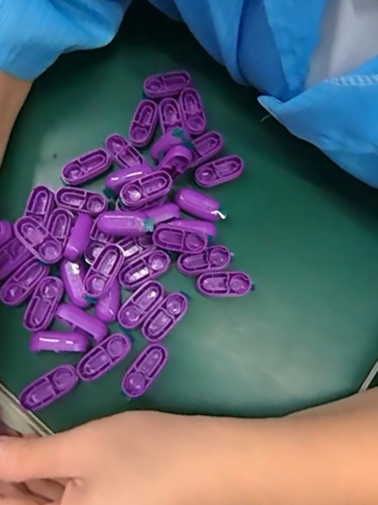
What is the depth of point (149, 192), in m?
0.258
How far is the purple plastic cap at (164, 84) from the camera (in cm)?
29.6
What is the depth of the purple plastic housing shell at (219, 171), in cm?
28.0
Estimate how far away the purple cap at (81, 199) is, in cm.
27.0
